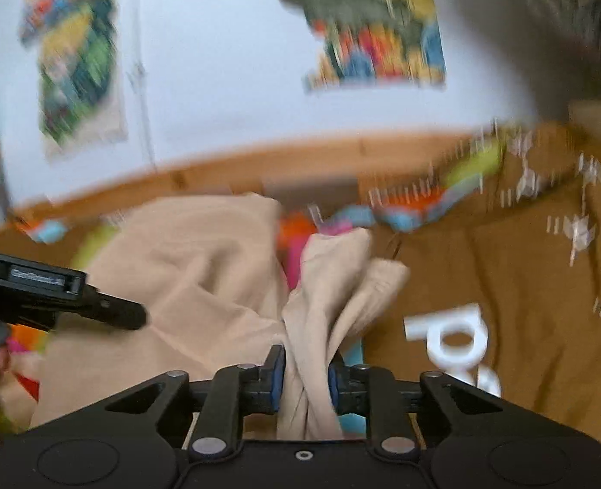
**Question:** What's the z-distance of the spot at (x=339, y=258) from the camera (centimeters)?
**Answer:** Approx. 14.7 cm.

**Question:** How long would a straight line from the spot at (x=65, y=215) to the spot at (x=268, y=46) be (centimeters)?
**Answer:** Approx. 50.1 cm.

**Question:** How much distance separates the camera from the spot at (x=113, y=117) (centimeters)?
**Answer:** Approx. 53.0 cm.

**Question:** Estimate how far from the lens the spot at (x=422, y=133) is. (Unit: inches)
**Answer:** Approx. 16.9 in.

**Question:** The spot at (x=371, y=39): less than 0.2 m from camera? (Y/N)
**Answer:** N.

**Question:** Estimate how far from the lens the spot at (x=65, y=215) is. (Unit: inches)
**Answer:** Approx. 20.6 in.

